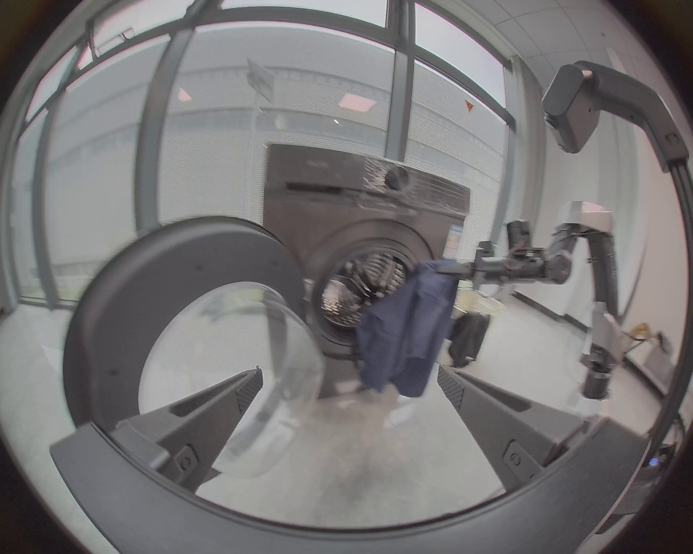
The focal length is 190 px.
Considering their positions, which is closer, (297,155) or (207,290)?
(207,290)

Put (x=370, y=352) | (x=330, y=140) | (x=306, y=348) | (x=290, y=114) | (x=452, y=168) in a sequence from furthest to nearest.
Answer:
(x=452, y=168) → (x=330, y=140) → (x=290, y=114) → (x=370, y=352) → (x=306, y=348)

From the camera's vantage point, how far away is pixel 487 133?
124.2 cm

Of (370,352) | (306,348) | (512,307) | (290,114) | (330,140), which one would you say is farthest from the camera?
(512,307)

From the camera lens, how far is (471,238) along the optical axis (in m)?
1.700

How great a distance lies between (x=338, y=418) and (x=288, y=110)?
1536 mm

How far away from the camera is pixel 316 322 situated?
0.511 meters

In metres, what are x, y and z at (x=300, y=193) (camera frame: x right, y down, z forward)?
(-0.093, -0.173, 0.365)

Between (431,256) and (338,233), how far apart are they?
300 mm

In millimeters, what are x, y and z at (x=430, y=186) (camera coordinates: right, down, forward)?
(221, -236, 436)

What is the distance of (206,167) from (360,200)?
36.47 inches

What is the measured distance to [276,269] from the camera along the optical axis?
28.8 cm

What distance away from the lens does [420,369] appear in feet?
1.624

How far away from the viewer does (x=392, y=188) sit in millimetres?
406

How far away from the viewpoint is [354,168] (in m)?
0.372

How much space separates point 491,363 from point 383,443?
854 millimetres

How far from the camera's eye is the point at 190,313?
15.6cm

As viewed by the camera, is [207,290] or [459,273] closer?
[207,290]

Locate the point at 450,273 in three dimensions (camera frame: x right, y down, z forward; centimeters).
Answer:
(21.8, -0.7, 35.8)

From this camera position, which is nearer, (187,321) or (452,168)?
(187,321)

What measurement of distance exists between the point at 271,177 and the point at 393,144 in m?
1.049

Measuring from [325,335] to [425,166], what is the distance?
4.498ft

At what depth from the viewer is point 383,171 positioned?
1.286ft
